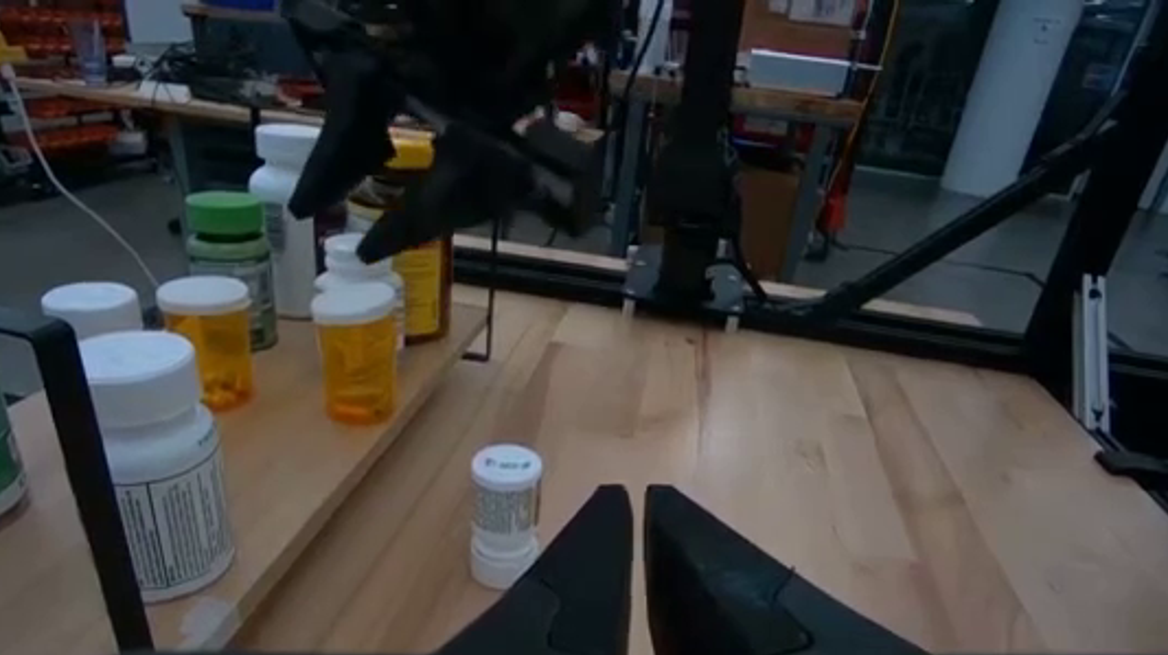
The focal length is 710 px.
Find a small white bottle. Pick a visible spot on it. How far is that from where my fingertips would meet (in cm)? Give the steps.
Where the fingertips would meet: pixel (647, 525), depth ≈ 11.0 cm
Small white bottle: pixel (141, 362), depth ≈ 24.4 cm
Forward = object depth - fingertip depth = 24.4 - 11.0 = 13.4 cm
Right of the fingertips ≈ -16.2 cm
Down from the fingertips ≈ -3.2 cm
Total distance = sqrt(forward^2 + right^2 + down^2) = sqrt(13.4^2 + (-16.2)^2 + (-3.2)^2) = 21.3 cm
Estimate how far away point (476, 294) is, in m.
0.737
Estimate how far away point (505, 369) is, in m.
0.594
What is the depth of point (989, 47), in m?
4.309
